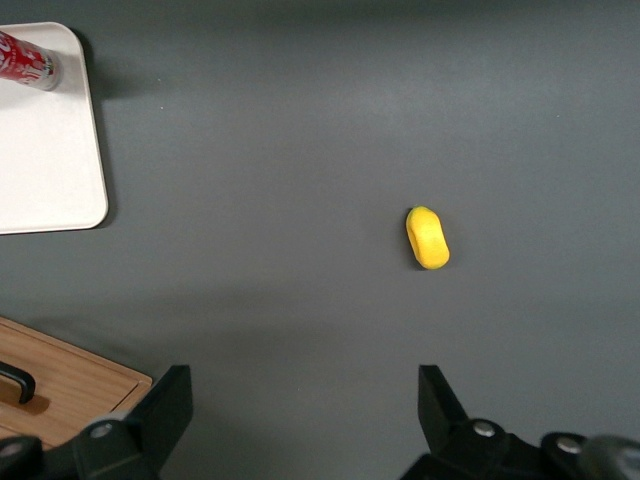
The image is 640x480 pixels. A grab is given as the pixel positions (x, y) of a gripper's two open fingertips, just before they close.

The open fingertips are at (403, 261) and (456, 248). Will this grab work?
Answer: Yes

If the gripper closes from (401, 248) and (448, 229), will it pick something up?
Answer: Yes

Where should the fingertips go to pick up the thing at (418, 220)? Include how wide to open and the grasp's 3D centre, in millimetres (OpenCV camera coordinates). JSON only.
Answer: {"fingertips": [[403, 244], [445, 230]], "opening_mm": 60, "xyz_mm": [134, -4, 518]}

